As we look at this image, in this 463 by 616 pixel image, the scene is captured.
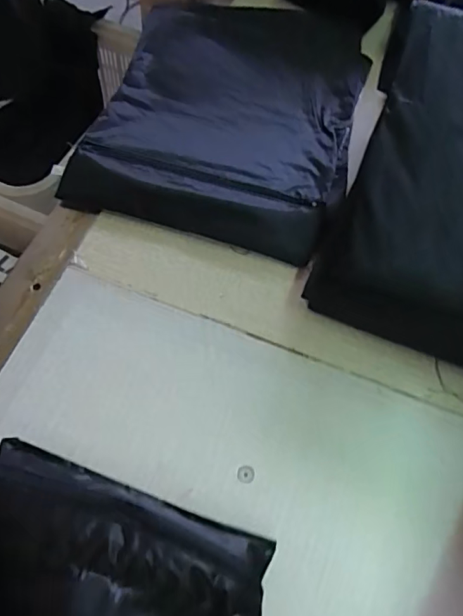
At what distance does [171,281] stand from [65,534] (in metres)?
0.238

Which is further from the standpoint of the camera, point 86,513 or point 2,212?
point 2,212

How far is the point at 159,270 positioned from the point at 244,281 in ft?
0.280

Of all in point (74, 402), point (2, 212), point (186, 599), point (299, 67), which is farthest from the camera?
point (2, 212)

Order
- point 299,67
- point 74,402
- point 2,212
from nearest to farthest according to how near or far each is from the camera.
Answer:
point 74,402, point 299,67, point 2,212

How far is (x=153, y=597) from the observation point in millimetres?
350

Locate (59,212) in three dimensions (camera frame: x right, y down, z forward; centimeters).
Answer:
(-18.5, -10.3, 52.9)

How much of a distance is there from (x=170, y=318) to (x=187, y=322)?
17mm

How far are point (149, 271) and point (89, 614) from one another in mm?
285

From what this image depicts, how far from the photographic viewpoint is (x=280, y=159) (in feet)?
1.844

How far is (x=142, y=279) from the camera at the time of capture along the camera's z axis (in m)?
0.489

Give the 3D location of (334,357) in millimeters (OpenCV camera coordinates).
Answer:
(96, 45, 469)

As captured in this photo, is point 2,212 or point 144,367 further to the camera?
point 2,212

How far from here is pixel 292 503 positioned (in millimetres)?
416

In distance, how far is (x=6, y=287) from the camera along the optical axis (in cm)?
49.3

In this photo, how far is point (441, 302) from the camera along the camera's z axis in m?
0.435

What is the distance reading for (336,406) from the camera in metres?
0.453

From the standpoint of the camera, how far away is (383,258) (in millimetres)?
432

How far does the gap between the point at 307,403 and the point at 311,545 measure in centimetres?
11.4

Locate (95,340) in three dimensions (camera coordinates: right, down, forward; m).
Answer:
(-0.126, 0.030, 0.462)

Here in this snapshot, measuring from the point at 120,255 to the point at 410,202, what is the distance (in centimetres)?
27.9

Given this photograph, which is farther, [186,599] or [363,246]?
[363,246]

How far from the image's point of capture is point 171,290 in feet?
1.600
